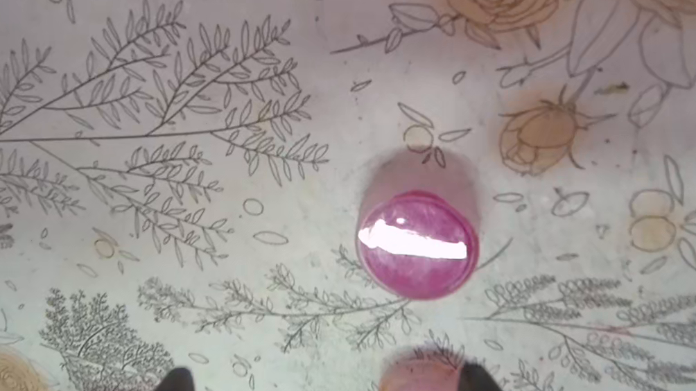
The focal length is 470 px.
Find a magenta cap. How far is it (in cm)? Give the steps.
Location: (416, 239)
Endpoints: (378, 206), (458, 287)
Apparent size = √((458 − 378)² + (287 − 206)²) = 114 px
Real size ≈ 3.0 cm
Depth = focal length × real size / apparent size = 470 × 3.0 / 114 = 12.4 cm
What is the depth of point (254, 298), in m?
0.159
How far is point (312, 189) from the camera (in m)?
0.138
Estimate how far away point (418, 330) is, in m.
0.153
